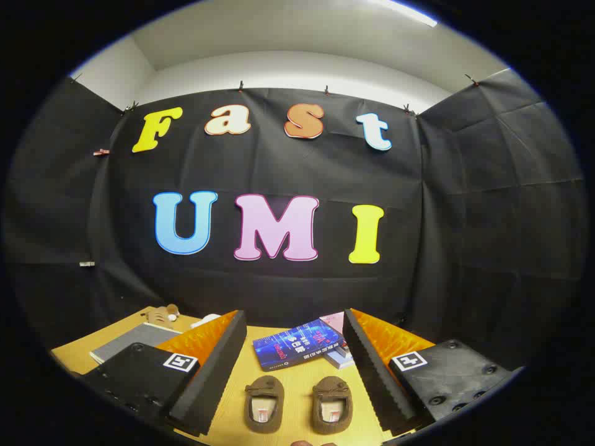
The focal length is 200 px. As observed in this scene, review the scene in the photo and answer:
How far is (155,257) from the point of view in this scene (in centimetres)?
82.1

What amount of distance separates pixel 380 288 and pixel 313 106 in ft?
3.941

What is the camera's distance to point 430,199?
0.983 m

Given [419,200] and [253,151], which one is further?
[419,200]

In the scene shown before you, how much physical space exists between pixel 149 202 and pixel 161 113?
67.7 centimetres

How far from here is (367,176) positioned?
3.193 feet

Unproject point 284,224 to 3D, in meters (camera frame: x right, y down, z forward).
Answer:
(-0.056, 0.007, 0.891)

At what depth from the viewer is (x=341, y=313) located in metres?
0.736

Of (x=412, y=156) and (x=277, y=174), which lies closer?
(x=277, y=174)

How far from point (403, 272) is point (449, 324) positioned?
0.445m

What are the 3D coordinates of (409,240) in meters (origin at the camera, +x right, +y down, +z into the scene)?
(0.612, 0.101, 0.984)

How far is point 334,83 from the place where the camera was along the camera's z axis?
106.3 cm

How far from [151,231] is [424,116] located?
1.813m

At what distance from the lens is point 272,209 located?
891 millimetres

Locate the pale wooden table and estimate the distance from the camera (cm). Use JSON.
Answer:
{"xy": [299, 378], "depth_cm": 41.5}

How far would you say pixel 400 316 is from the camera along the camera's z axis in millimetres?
956

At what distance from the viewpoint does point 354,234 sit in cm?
93.7

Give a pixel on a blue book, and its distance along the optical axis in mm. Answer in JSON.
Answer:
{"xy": [298, 344], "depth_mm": 533}

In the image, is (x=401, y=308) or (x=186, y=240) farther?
(x=401, y=308)
